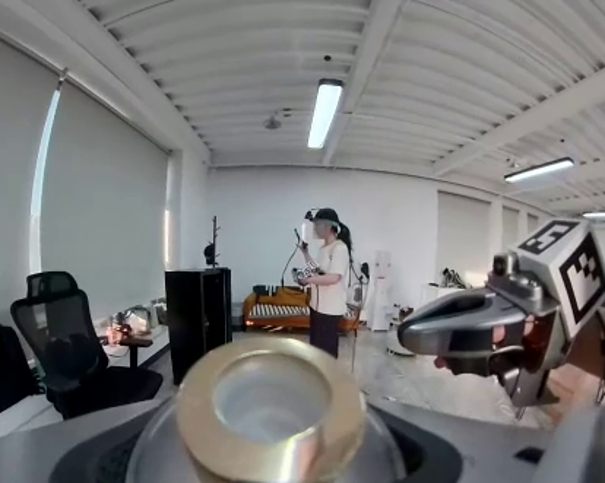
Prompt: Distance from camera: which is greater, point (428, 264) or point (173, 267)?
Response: point (428, 264)

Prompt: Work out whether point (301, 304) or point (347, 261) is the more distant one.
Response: point (301, 304)

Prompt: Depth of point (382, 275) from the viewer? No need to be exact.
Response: 13 ft

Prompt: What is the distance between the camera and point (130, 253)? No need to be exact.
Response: 6 ft

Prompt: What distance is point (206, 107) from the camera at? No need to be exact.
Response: 8 ft

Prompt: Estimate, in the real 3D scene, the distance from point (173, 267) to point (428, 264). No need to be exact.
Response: 15 ft

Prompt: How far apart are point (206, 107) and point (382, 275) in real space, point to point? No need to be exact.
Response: 12 ft

